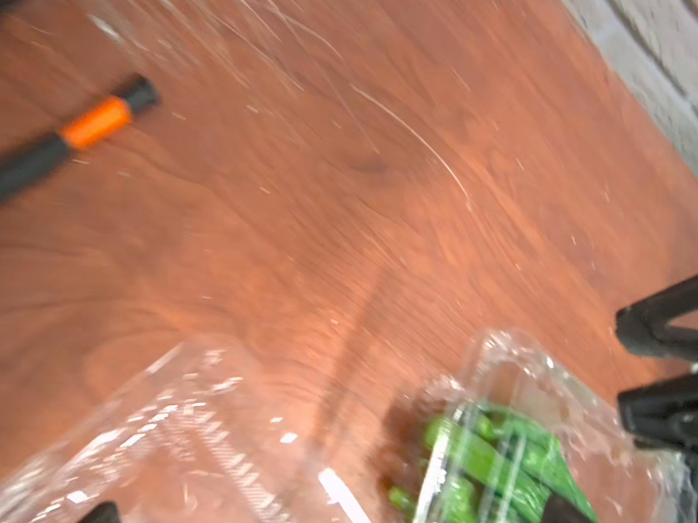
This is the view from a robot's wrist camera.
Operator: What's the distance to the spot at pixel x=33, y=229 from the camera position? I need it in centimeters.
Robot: Its depth is about 19.1 cm.
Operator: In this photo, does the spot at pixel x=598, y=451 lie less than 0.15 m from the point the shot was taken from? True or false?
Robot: false
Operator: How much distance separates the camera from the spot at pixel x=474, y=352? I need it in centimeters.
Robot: Around 28.6 cm.
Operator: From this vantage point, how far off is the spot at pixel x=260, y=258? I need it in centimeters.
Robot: Roughly 23.5 cm.
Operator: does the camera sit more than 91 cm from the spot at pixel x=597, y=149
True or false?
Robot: false
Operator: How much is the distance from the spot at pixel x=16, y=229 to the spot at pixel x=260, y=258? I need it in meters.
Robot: approx 0.112 m
